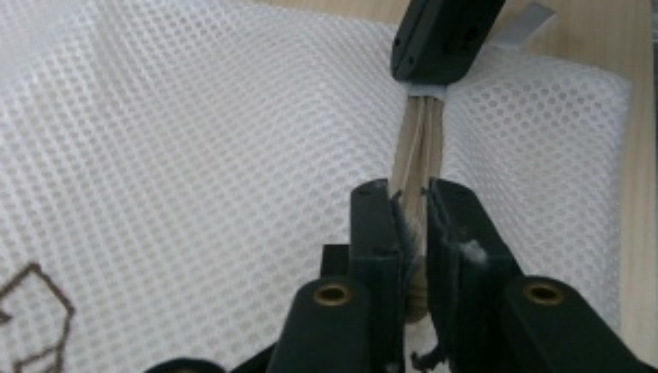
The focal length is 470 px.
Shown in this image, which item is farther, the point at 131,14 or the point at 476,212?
the point at 131,14

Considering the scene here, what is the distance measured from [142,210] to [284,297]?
0.054 metres

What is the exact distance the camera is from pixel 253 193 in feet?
0.507

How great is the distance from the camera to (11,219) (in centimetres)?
15.1

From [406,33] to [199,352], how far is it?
0.117 meters

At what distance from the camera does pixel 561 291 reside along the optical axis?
0.214ft

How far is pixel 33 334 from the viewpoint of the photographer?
0.136 m

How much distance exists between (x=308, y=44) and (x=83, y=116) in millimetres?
82

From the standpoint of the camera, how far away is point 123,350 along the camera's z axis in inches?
5.25

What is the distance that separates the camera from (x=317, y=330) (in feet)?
0.207

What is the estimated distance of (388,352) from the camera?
0.247ft

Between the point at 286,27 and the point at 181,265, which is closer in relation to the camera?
the point at 181,265

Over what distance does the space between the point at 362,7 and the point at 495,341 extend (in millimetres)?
160

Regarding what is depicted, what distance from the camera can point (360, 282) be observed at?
69 millimetres

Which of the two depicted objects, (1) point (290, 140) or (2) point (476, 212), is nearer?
(2) point (476, 212)

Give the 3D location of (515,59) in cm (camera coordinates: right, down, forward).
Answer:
(6.8, -4.6, 16.6)

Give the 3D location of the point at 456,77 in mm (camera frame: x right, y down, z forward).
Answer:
(45, -38, 163)
